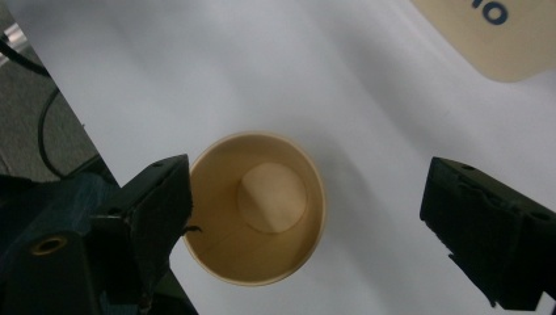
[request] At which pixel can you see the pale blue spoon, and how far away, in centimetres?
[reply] not in this picture
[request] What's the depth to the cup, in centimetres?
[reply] 22 centimeters
